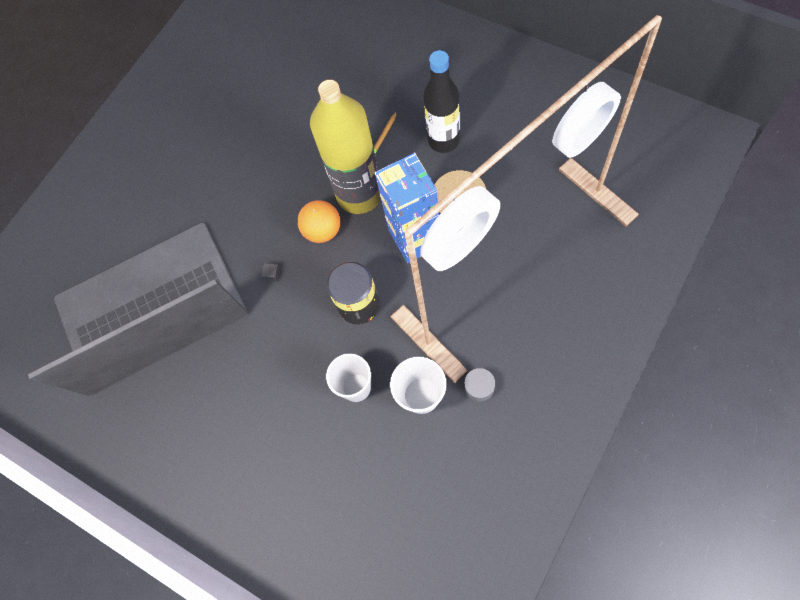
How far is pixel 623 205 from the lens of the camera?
4.117 feet

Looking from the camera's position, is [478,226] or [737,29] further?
[737,29]

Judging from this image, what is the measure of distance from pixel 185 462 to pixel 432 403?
41.9 centimetres

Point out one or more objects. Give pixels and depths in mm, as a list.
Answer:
- box (406, 200): 1076 mm

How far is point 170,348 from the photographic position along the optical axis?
1217 millimetres

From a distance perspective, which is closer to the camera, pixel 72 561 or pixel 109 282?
pixel 109 282

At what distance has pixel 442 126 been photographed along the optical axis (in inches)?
49.46

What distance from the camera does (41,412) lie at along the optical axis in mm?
1233

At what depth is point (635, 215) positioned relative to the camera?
1.247 metres

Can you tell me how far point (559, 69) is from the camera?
54.25 inches

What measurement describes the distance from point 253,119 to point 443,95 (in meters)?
0.418

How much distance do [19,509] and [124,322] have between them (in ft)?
3.195

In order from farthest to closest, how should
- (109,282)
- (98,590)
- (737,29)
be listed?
(98,590) > (109,282) > (737,29)

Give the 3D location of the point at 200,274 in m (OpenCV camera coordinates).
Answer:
(-0.358, -0.046, 1.282)

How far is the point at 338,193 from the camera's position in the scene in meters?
1.257

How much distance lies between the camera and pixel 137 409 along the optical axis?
1219 mm

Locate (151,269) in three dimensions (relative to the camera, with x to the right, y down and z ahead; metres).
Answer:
(-0.450, -0.055, 1.295)

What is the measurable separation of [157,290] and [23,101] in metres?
1.502
